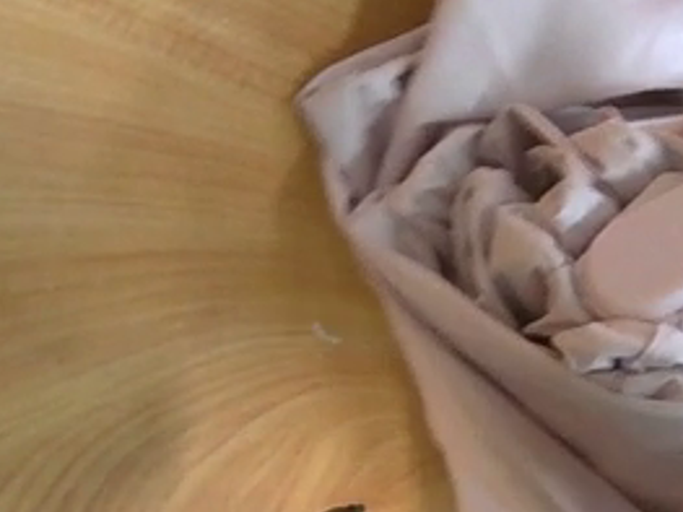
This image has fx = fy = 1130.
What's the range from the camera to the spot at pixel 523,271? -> 14.5cm.
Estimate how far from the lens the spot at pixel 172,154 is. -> 15.4cm.
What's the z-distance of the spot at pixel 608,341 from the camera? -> 13.4cm.
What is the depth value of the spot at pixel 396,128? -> 16.6cm.
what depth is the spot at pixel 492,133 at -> 16.0cm.
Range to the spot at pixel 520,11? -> 16.0cm.
